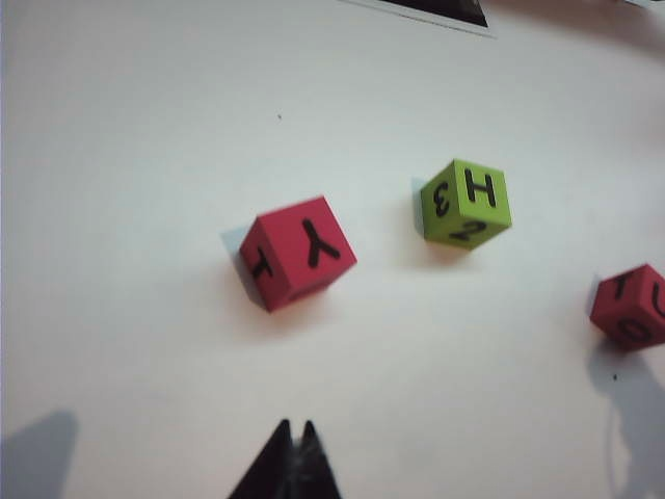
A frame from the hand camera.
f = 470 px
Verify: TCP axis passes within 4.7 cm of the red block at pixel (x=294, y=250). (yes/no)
No
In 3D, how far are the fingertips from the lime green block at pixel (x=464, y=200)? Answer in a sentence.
Measured at the fingertips, my distance to the lime green block at pixel (x=464, y=200) is 30.0 cm.
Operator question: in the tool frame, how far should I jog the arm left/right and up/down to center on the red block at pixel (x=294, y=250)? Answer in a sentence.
Aligning the claw with the red block at pixel (x=294, y=250) in gripper coordinates takes 2.1 cm left and 5.9 cm down.
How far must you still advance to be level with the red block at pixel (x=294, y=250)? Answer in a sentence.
The red block at pixel (x=294, y=250) lies ahead of the gripper tips, along the gripper axis, by 18.5 cm.
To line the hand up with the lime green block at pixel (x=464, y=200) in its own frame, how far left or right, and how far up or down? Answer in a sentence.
To center the lime green block at pixel (x=464, y=200) on the tool axis, the gripper moves 10.2 cm right and 6.3 cm down.
